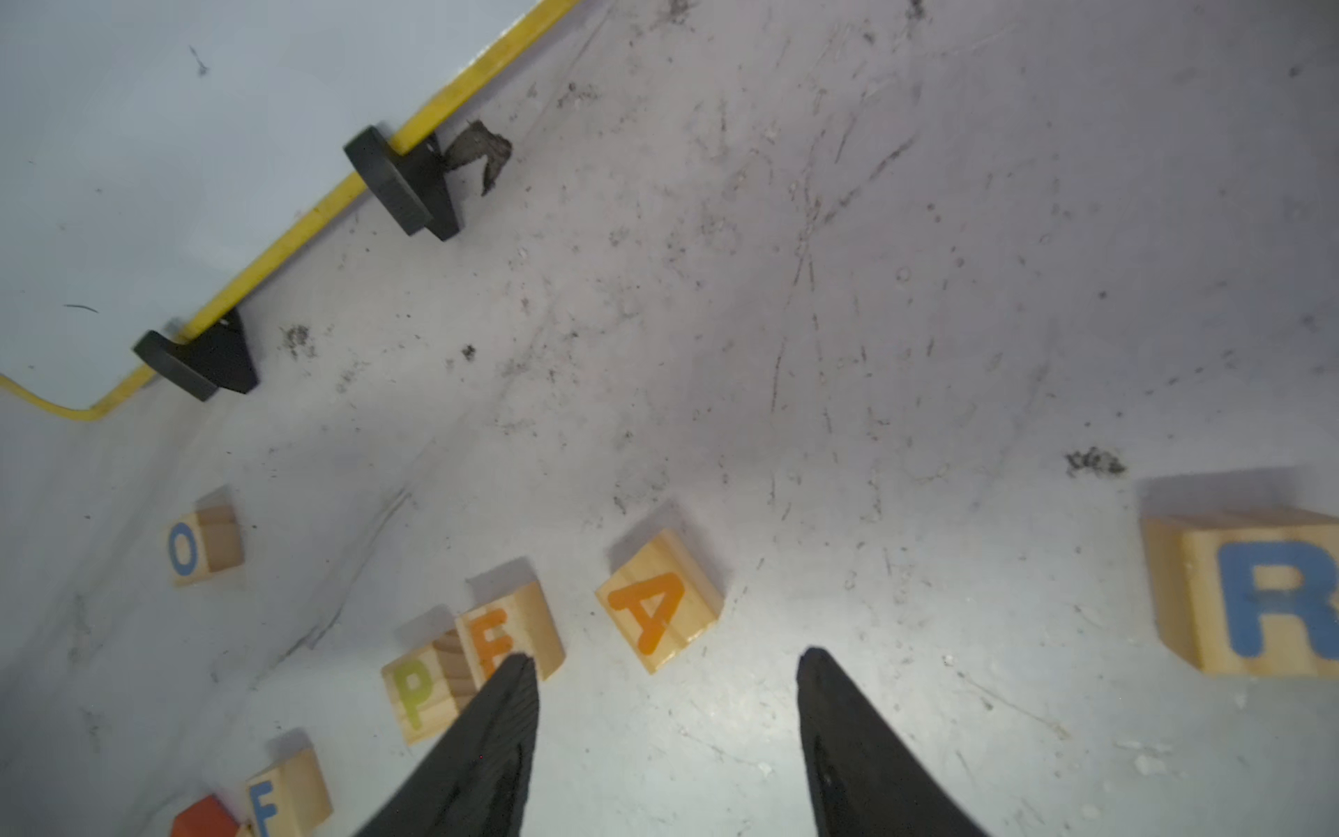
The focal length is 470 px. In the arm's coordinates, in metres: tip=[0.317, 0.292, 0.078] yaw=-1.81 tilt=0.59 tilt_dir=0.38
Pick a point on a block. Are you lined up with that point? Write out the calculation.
Block: pixel (662, 602)
Where the gripper would land: (734, 576)
Error right in the picture ≈ -0.019 m
Error up in the picture ≈ -0.005 m
Picture right, in the arm's axes = (cos(yaw), sin(yaw)) = (cos(-1.81), sin(-1.81)) = (-0.237, -0.972)
Picture up, in the arm's axes = (-sin(yaw), cos(yaw)) = (0.972, -0.237)
Move = error right * picture right + error up * picture up = -0.019 * (-0.237, -0.972) + (-0.005) * (0.972, -0.237) = (0.000, 0.020) m
Target = tip + move = (0.317, 0.292) + (0.000, 0.020) = (0.317, 0.312) m
Distance to move = sqrt(0.000^2 + 0.020^2) = 0.02000 m
Lined up (within 0.02 m)? 0.02000 >= 0.02, so no
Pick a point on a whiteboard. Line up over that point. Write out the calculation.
Whiteboard: pixel (183, 111)
Where the gripper would land: (734, 576)
Error right in the picture ≈ -0.173 m
Error up in the picture ≈ 0.144 m
Picture right, in the arm's axes = (cos(yaw), sin(yaw)) = (cos(-1.81), sin(-1.81)) = (-0.237, -0.972)
Picture up, in the arm's axes = (-sin(yaw), cos(yaw)) = (0.972, -0.237)
Move = error right * picture right + error up * picture up = -0.173 * (-0.237, -0.972) + 0.144 * (0.972, -0.237) = (0.181, 0.134) m
Target = tip + move = (0.317, 0.292) + (0.181, 0.134) = (0.498, 0.426) m
Distance to move = sqrt(0.181^2 + 0.134^2) = 0.225 m
Already lined up (within 0.02 m)? 0.225 >= 0.02, so no
